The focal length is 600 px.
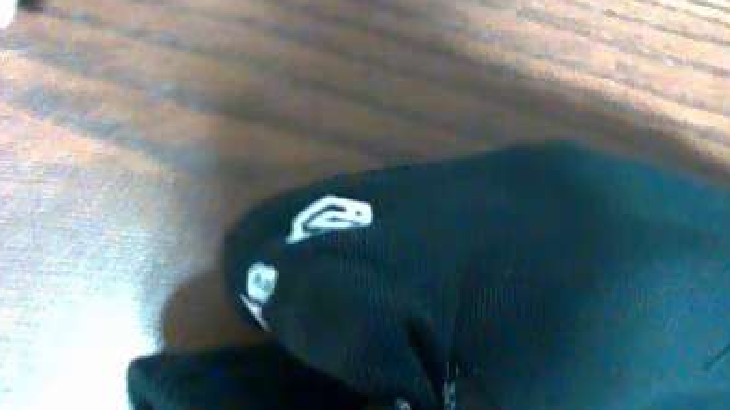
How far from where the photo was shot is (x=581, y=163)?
203mm

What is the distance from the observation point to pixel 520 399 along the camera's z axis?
18.0cm

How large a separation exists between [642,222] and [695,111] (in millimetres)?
57

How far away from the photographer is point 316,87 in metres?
0.19

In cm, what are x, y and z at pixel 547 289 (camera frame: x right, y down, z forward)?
(5.7, 2.6, 18.4)

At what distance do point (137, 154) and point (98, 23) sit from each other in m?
0.04

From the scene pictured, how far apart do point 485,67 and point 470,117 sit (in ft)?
0.06

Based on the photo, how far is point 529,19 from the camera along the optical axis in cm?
20.7

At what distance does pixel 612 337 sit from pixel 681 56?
11.3cm

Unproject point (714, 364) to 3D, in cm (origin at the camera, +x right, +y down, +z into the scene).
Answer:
(12.4, 5.7, 20.2)

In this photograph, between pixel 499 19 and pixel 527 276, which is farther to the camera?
pixel 499 19

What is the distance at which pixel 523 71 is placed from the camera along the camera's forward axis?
206 millimetres

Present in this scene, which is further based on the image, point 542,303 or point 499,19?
point 499,19

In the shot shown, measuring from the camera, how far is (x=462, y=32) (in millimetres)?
203

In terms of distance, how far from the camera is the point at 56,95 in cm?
18.1

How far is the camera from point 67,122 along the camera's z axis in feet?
0.59

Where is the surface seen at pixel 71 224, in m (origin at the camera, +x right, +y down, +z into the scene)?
(-0.083, 0.005, 0.180)

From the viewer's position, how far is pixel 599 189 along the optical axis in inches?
7.84

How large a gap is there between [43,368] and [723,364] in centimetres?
21.8

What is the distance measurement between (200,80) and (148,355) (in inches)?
3.25
